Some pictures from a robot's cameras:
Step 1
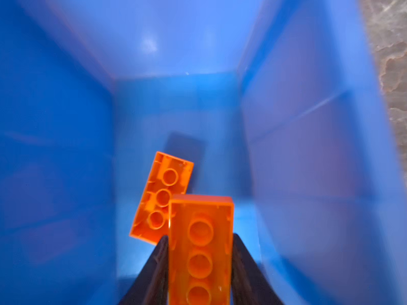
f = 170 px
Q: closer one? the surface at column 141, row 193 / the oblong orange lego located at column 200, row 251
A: The oblong orange lego located at column 200, row 251 is closer to the camera.
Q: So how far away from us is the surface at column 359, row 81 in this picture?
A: Close to 5.8cm.
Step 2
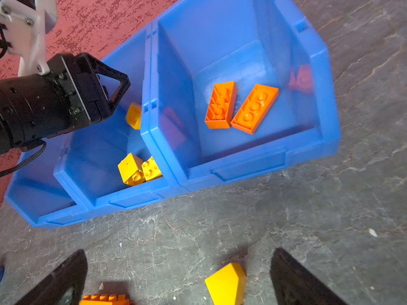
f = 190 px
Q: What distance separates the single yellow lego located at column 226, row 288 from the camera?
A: Estimated at 17.6cm.
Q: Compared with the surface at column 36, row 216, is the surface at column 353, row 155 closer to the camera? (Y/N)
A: Y
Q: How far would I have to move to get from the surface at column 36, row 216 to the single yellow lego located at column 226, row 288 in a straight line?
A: About 34.3cm, straight-line.
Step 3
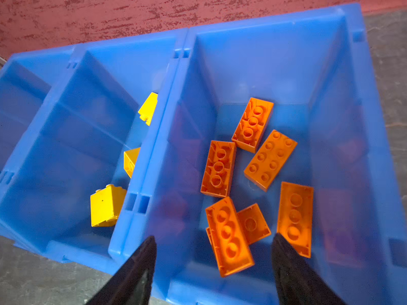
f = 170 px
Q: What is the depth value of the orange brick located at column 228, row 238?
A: Depth: 17.4cm.
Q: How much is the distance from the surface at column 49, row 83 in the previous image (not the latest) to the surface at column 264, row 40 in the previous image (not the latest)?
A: Approximately 28.3cm.
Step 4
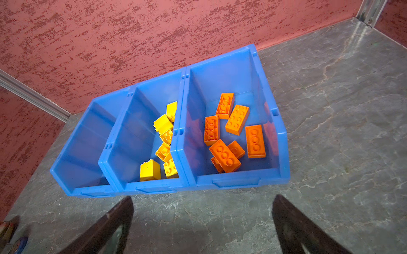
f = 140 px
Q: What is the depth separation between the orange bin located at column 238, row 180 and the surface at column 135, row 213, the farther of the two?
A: About 8.6cm further away.
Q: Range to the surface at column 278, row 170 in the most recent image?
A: It's roughly 20.4cm from the lens.
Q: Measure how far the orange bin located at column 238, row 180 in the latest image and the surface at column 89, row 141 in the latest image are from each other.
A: It comes to 39.0cm.
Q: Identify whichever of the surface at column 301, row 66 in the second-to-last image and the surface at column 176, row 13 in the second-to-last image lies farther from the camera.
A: The surface at column 176, row 13 in the second-to-last image is the farther one.
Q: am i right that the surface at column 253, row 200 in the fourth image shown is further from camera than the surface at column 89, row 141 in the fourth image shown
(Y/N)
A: N
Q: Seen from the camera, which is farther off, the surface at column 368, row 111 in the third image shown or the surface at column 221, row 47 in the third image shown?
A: The surface at column 221, row 47 in the third image shown, I'd say.
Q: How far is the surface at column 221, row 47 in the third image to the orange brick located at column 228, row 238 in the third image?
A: Looks like 18.6cm.
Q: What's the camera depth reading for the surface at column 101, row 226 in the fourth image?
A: I'd estimate 6.8cm.
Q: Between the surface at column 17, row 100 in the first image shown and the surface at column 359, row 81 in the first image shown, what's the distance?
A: Estimated: 14.4cm.
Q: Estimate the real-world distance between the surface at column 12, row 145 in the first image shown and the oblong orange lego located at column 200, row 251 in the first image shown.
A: It's about 9.9cm.
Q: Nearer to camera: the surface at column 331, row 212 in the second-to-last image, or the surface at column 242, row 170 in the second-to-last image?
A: The surface at column 331, row 212 in the second-to-last image, I think.
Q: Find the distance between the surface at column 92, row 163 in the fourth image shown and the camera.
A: 37.6cm or so.
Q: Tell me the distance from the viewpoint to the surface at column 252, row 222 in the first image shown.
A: Approximately 15.6cm.
